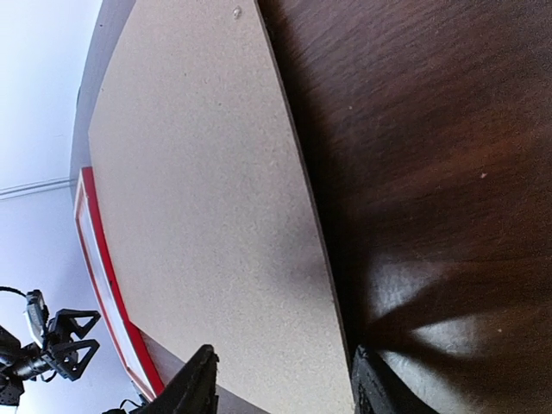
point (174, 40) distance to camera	0.151 m.
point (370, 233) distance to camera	0.092 m.
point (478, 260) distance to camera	0.068 m.
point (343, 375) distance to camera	0.104 m.
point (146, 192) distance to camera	0.220 m.
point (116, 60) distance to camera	0.246 m.
